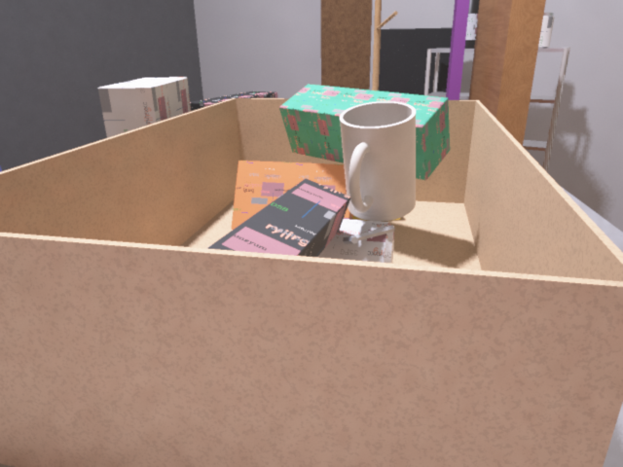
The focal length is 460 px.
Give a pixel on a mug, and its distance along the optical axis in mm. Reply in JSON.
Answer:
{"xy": [380, 160], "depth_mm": 431}

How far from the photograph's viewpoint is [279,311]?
21.6cm

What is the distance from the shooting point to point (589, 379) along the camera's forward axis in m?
0.20

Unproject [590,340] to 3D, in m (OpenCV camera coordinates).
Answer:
(0.114, 0.043, 0.189)

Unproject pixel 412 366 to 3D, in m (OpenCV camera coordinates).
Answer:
(0.046, 0.061, 0.212)

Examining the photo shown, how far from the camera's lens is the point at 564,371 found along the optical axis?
0.20m

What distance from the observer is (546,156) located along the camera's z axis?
7.367 ft

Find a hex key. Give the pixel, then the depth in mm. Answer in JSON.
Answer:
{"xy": [367, 234], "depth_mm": 427}

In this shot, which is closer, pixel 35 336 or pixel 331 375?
pixel 331 375

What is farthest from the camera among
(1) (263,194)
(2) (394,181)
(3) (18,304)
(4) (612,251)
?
(1) (263,194)

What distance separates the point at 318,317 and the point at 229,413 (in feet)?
0.27

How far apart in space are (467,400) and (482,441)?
0.03m

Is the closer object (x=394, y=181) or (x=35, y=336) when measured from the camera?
(x=35, y=336)

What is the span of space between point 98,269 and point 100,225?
0.26 meters

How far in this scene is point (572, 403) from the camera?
0.20 metres

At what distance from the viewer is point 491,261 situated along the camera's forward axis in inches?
19.51

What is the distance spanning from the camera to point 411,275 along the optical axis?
0.20 metres

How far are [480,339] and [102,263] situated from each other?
0.590 feet

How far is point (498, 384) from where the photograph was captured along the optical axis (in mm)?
206
